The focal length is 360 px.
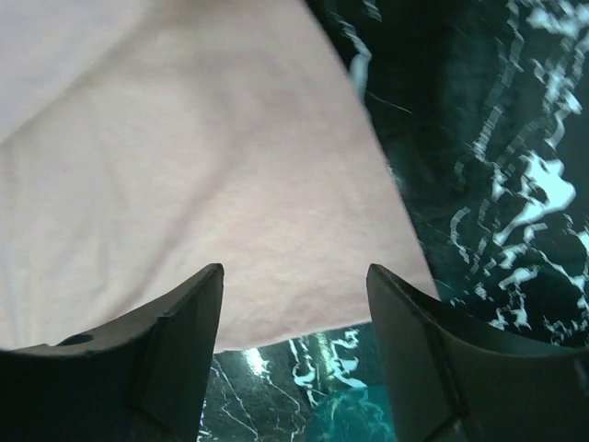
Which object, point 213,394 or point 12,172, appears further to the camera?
point 213,394

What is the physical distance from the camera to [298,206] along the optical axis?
0.221 m

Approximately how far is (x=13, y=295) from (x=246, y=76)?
290 mm

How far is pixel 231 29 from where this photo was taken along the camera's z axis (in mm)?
170

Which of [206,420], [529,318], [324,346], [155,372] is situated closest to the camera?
[155,372]

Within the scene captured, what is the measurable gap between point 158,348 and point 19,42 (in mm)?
188

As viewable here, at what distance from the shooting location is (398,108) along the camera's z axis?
0.180m

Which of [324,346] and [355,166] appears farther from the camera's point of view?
[324,346]

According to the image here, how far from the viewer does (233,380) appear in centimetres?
34.4

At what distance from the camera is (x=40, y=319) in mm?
326

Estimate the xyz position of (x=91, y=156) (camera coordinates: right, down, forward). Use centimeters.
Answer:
(-12.7, -4.2, 22.0)

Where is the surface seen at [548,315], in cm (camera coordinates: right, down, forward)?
(17.0, 6.2, 24.3)

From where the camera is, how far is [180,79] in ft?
0.615

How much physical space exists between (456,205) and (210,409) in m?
0.329

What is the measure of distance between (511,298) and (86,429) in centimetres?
25.4

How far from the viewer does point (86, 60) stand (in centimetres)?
18.5

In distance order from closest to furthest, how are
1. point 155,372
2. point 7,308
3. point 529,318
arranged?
point 155,372 < point 529,318 < point 7,308

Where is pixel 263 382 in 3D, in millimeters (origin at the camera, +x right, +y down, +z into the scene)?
(-33, 149, 339)

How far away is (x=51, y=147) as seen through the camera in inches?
8.69

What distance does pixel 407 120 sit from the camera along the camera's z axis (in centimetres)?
18.3

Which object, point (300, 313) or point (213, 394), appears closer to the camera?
point (300, 313)

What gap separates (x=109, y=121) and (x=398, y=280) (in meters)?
0.183
